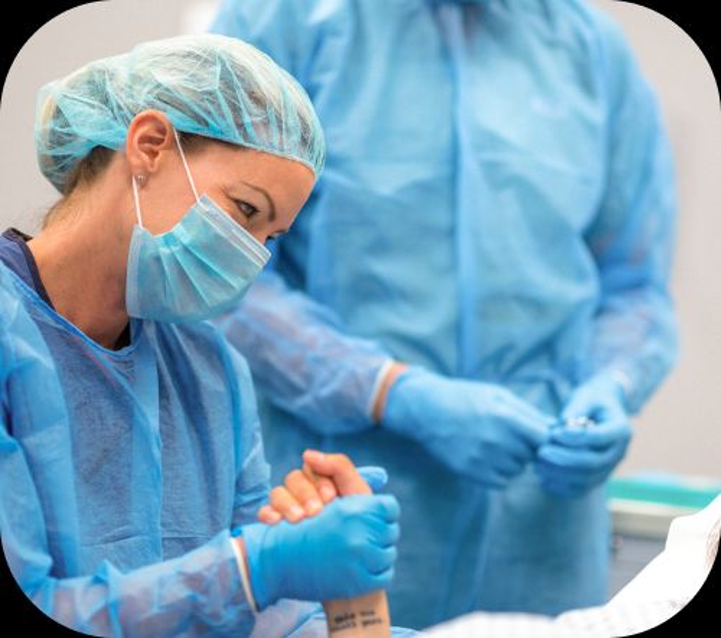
I need to know which of the blue nitrile glove at pixel (466, 425) and the mask ear loop at pixel (186, 165) is farther from the camera. the blue nitrile glove
Estimate depth: the blue surgical mask. around 1.79 metres
Hey, which is nearer the camera, the point at (71, 466) or the point at (469, 32)? the point at (71, 466)
Report the depth value at the blue surgical cap. around 1.75 metres
Distance of the point at (75, 322) from the lens? around 1.79 metres
What depth would a depth sensor at the camera report for the point at (68, 168)? around 1.80 metres
